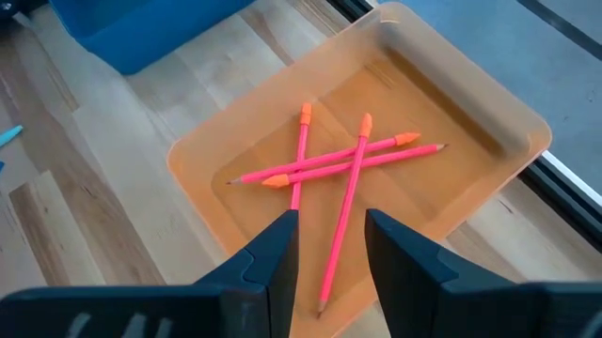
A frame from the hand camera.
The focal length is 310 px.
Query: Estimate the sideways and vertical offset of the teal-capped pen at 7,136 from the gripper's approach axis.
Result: It's 336mm left and 25mm down in the gripper's frame.
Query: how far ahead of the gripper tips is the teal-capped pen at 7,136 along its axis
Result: About 221mm.
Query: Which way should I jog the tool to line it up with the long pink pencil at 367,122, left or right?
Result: right
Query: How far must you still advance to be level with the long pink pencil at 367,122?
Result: Close to 198mm.
